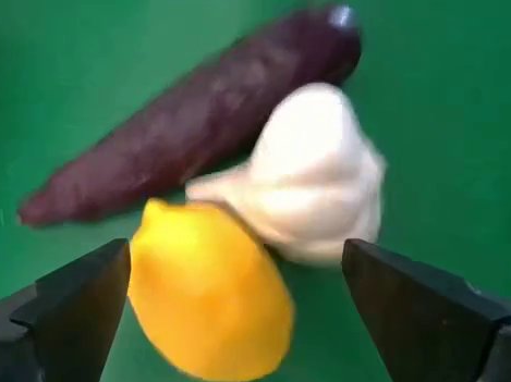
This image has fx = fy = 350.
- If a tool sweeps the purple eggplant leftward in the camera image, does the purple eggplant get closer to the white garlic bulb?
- no
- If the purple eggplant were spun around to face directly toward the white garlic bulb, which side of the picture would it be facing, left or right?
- right
